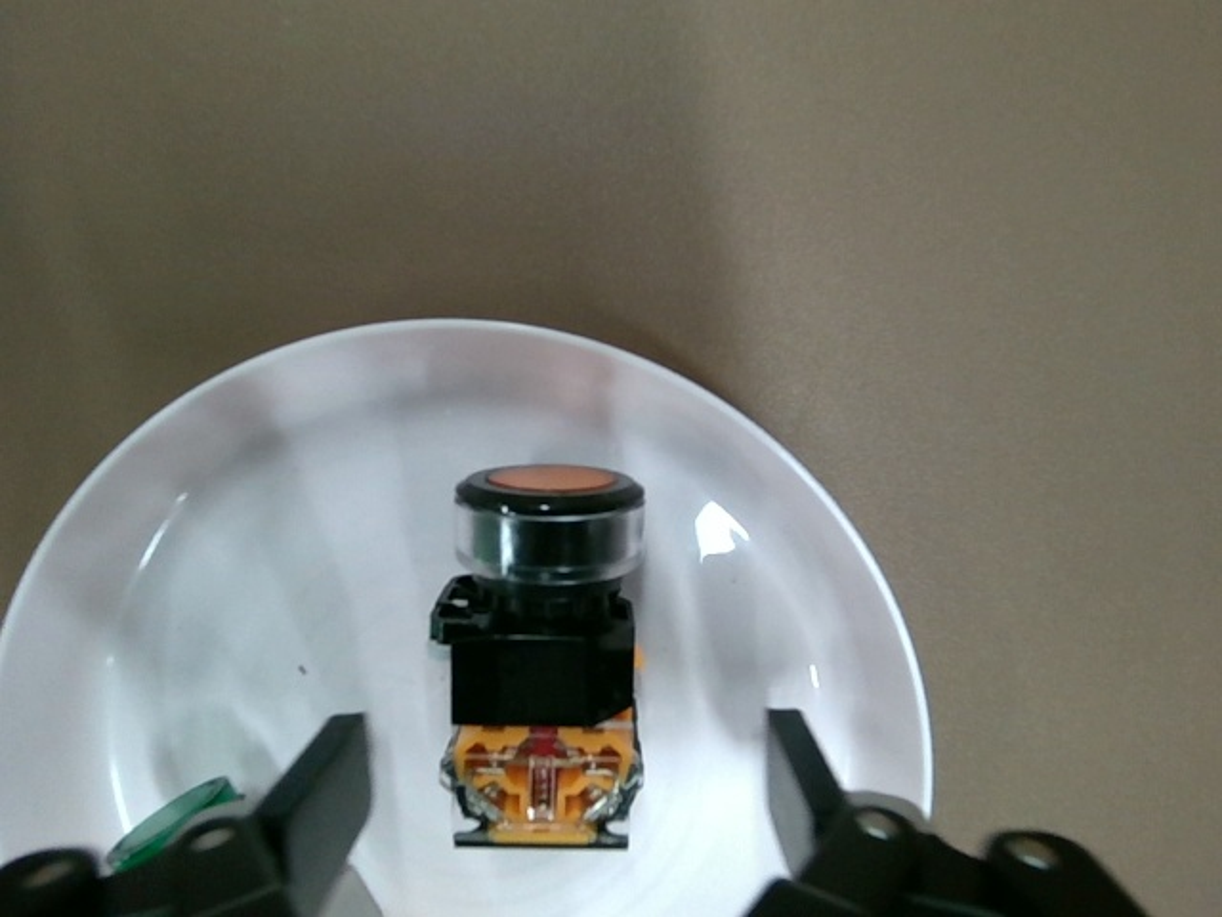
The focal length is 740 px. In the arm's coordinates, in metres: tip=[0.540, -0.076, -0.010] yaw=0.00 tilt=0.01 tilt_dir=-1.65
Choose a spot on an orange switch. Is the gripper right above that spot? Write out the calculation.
Orange switch: at (543, 640)
Going straight down, the gripper lands at: (566, 730)
Gap right in the picture ≈ -0.001 m
Gap up in the picture ≈ 0.034 m
Picture right, in the arm's axes = (cos(yaw), sin(yaw)) = (cos(0.00), sin(0.00)) = (1.000, 0.000)
Picture up, in the arm's axes = (-sin(yaw), cos(yaw)) = (0.000, 1.000)
Move = gap right × picture right + gap up × picture up = -0.001 × (1.000, 0.000) + 0.034 × (0.000, 1.000) = (-0.001, 0.034) m
Target = tip + move = (0.540, -0.076) + (-0.001, 0.034) = (0.539, -0.042) m
Length of the move = √((-0.001)² + 0.034²) = 0.034 m
Lined up (within 0.02 m)? 0.034 ≥ 0.02, so no
